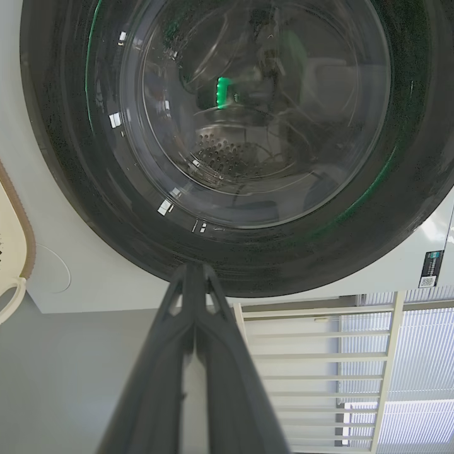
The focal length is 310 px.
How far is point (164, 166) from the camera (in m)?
0.39
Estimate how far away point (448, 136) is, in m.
0.27
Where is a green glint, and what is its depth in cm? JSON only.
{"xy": [224, 81], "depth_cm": 34.3}
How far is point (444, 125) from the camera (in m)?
0.27
